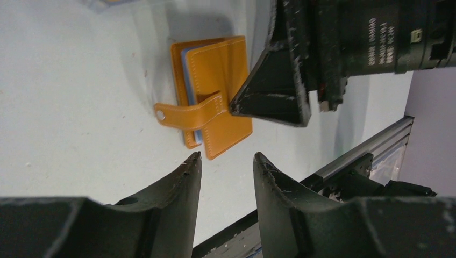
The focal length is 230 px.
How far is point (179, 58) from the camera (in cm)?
20.2
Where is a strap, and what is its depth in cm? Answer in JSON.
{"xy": [187, 118], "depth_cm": 18.8}
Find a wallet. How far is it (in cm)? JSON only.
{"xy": [209, 60], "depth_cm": 20.5}
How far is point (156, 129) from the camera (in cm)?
21.7
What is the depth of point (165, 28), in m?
0.195
